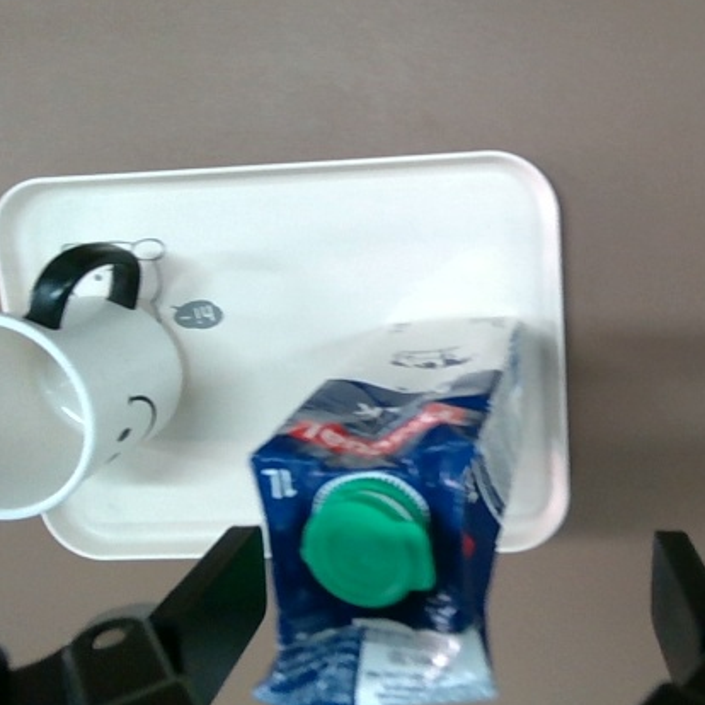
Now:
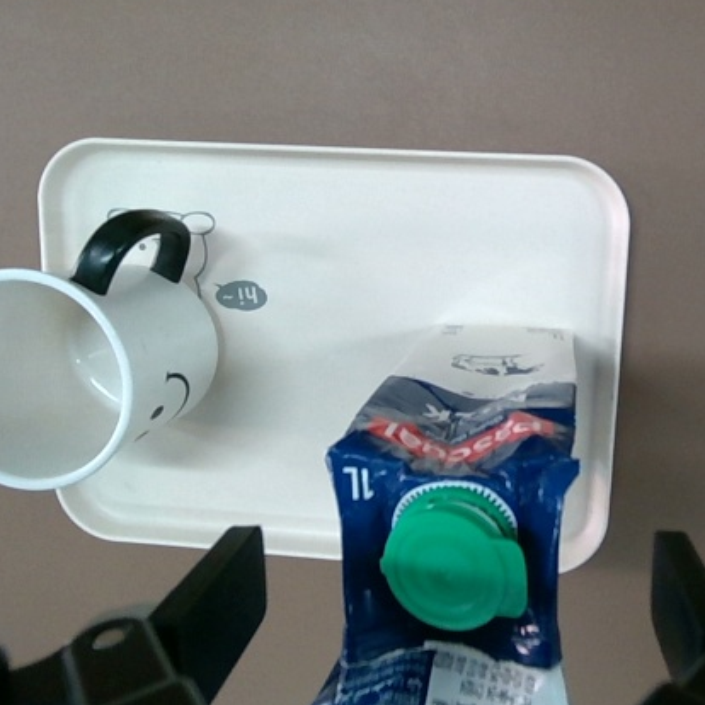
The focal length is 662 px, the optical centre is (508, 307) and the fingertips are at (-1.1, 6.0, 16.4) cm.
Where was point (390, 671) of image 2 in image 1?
[325, 650]
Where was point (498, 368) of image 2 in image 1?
[436, 361]
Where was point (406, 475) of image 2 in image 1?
[320, 472]
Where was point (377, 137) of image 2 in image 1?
[310, 150]
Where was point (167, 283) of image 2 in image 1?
[123, 310]
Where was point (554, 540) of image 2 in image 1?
[462, 519]
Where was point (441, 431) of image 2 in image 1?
[368, 427]
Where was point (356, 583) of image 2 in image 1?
[285, 573]
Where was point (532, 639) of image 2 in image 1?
[444, 608]
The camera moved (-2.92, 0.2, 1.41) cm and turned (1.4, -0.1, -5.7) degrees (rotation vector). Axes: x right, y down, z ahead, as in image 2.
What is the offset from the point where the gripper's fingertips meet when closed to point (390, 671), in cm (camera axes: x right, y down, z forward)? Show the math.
Match in image 1: (325, 650)
Lens distortion: small
With the camera's turn undone = (325, 650) rotated by (-1.4, 0.1, 5.7) degrees = (290, 650)
Shift in x = 290 − 390 = -100 px
Pixels from centre = 290 − 508 = -218 px
Depth = (focal length × move right − pixels from centre × move ahead) ÷ shift = (662 × (-2.92) − (-218) × 1.41) ÷ (-100) = (-1933.04 − (-307.38)) ÷ (-100) = -1625.66 ÷ (-100) = 16.3 cm
Right of the camera = (x − centre x) × depth ÷ focal length = (390 − 508) × 16.3 ÷ 662 = -2.9 cm
Down from the camera = (y − centre y) × depth ÷ focal length = (671 − 307) × 16.3 ÷ 662 = 9.0 cm
Offset = (right, down, depth) − fingertips = (-2.9, 9.0, 16.3) − (-1.1, 6.0, 16.4) = (-1.8, 3.0, -0.1) cm
Between the fingers? no
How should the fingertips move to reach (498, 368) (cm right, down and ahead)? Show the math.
Match in image 1: (436, 361)
Lens distortion: small
With the camera's turn undone = (436, 361) rotated by (-1.4, 0.1, 5.7) degrees = (431, 370)
Shift in x = 431 − 498 = -67 px
Pixels from centre = 431 − 508 = -77 px
Depth = (focal length × move right − pixels from centre × move ahead) ÷ shift = (662 × (-2.92) − (-77) × 1.41) ÷ (-67) = (-1933.04 − (-108.57)) ÷ (-67) = -1824.47 ÷ (-67) = 27.2 cm
Right of the camera = (x − centre x) × depth ÷ focal length = (498 − 508) × 27.2 ÷ 662 = -0.4 cm
Down from the camera = (y − centre y) × depth ÷ focal length = (368 − 307) × 27.2 ÷ 662 = 2.5 cm
Offset = (right, down, depth) − fingertips = (-0.4, 2.5, 27.2) − (-1.1, 6.0, 16.4) = (0.7, -3.5, 10.8) cm
Between the fingers? no
